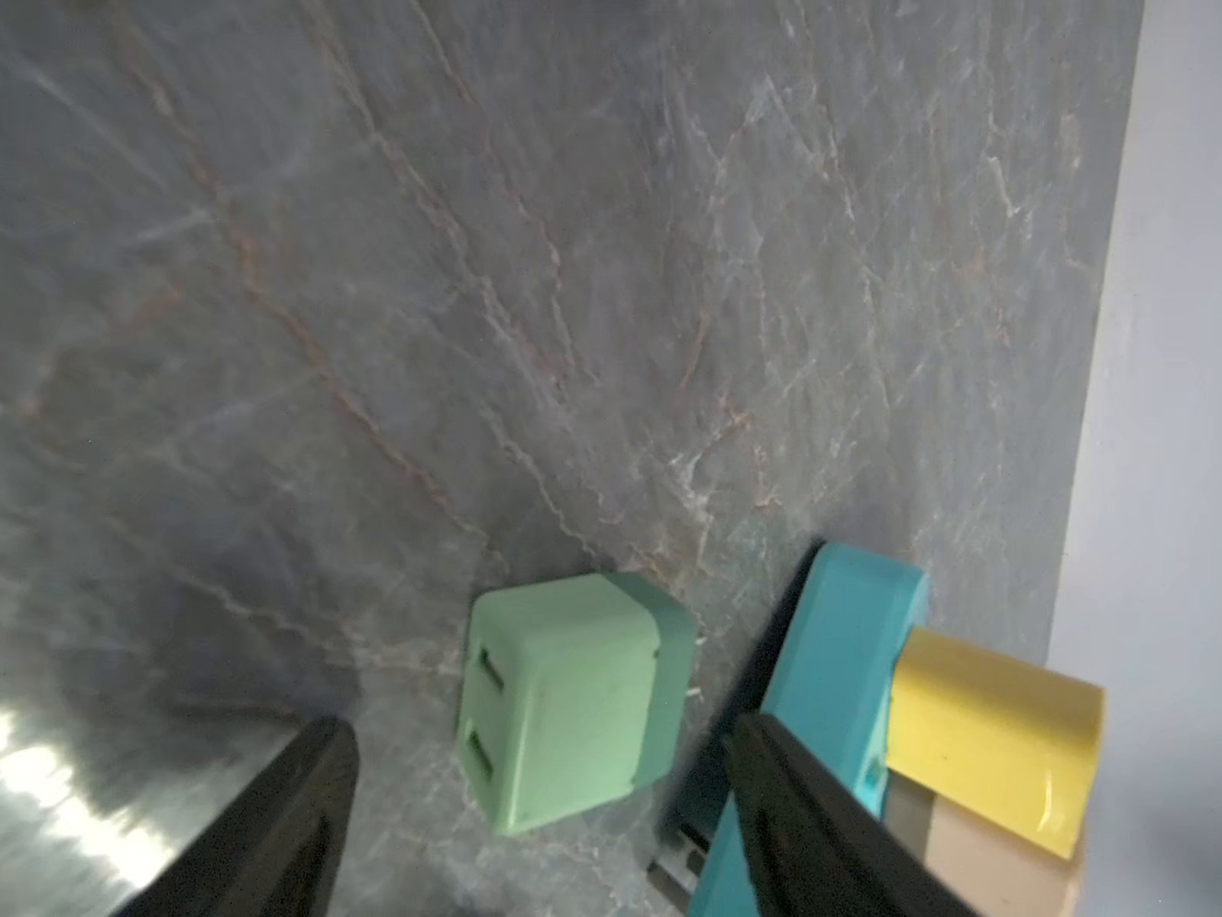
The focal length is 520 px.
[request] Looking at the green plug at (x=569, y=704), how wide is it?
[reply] About 5.2 cm.
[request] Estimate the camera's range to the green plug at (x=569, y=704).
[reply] About 9.9 cm.
